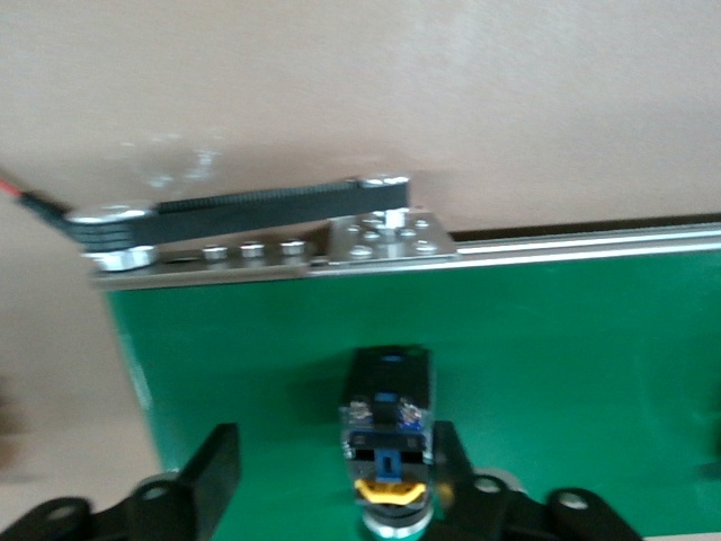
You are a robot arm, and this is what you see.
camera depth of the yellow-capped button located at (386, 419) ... 15.2 cm
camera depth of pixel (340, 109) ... 20.2 cm
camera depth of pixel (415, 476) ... 16.1 cm
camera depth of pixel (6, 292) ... 22.9 cm
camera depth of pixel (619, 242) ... 16.6 cm
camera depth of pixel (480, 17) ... 19.0 cm
